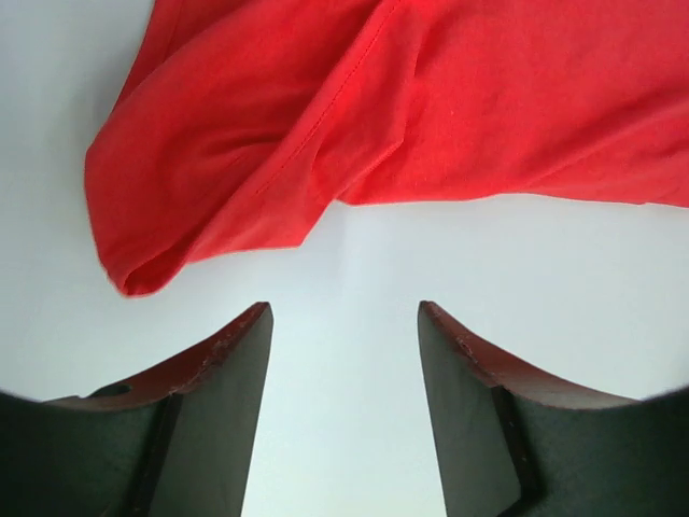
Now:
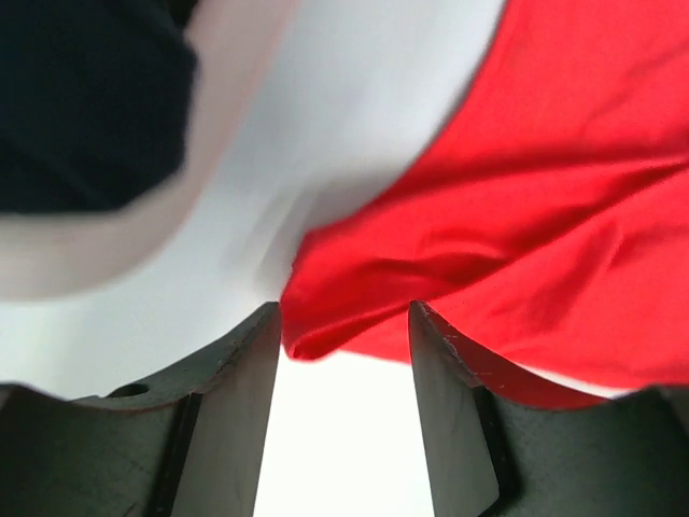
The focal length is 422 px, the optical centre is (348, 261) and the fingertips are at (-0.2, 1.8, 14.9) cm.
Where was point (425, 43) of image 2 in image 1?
out of view
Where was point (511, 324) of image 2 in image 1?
[343, 157]
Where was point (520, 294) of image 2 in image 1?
[340, 123]
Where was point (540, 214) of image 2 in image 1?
[324, 28]
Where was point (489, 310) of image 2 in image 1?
[315, 154]
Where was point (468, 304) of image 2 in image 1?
[295, 158]
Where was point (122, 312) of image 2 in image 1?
out of view
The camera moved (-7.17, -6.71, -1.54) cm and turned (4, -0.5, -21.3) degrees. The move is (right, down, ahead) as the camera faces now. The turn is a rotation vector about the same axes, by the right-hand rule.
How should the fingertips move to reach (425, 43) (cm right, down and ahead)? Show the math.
Same point in image 1: out of view, so can't triangulate
Depth by eye ≈ 18.4 cm
Right of the camera = (x - centre x) * depth / focal length = (425 - 348) * 18.4 / 422 = 3.4 cm
Down from the camera = (y - centre y) * depth / focal length = (43 - 261) * 18.4 / 422 = -9.5 cm
From the fingertips = (right, down, depth) - fingertips = (3.4, -9.5, 18.4) - (-0.2, 1.8, 14.9) = (3.6, -11.3, 3.5) cm
If I closed now, would that point be between the fingertips? no
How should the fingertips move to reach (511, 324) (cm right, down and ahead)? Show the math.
Same point in image 1: (343, 157)
Lens distortion: small
Without the rotation = (343, 157) rotated by (-4, 0.5, 21.3) degrees = (379, 193)
Disparity in x = 379 - 511 = -132 px
Pixels from centre = 379 - 348 = 31 px
Depth = (focal length * move right - pixels from centre * move ahead) / disparity = (422 * (-7.17) - 31 * (-1.54)) / (-132) = (-3025.74 - (-47.74)) / (-132) = -2978 / (-132) = 22.6 cm
Right of the camera = (x - centre x) * depth / focal length = (511 - 348) * 22.6 / 422 = 8.7 cm
Down from the camera = (y - centre y) * depth / focal length = (324 - 261) * 22.6 / 422 = 3.4 cm
From the fingertips = (right, down, depth) - fingertips = (8.7, 3.4, 22.6) - (-0.2, 1.8, 14.9) = (8.9, 1.6, 7.7) cm
If I closed now, would that point be between the fingertips? no
